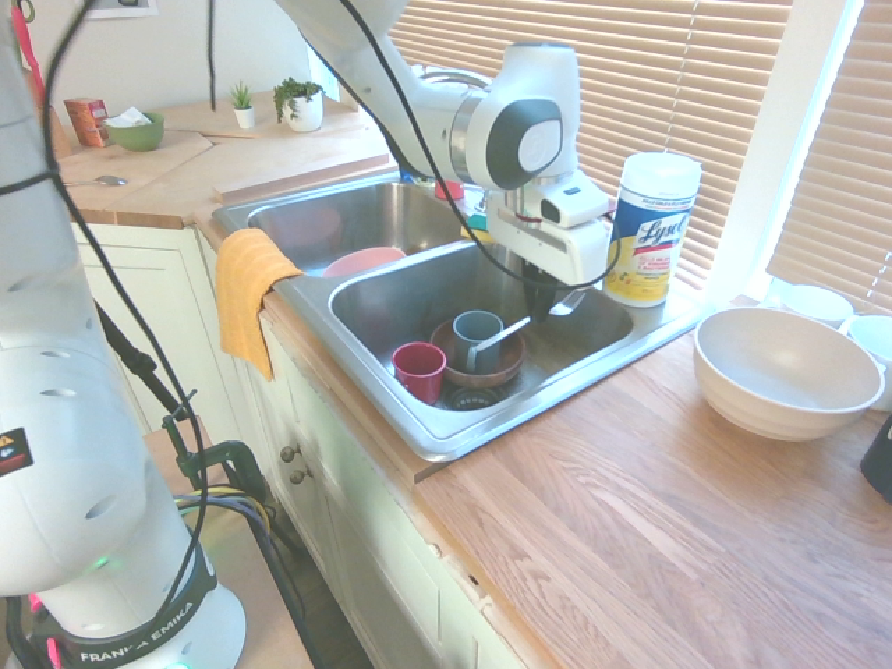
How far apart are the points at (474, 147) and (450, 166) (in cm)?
4.2
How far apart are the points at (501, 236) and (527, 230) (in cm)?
6.6
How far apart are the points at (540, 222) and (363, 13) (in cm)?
34.3
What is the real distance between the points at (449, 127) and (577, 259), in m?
0.202
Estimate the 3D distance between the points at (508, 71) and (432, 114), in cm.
8.4
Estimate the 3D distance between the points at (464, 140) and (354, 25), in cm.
17.6
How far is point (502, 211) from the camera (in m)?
0.727
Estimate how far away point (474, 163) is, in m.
0.531
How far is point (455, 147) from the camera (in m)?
0.537
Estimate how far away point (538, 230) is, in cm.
67.1
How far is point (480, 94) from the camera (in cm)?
53.3
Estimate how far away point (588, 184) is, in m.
0.620
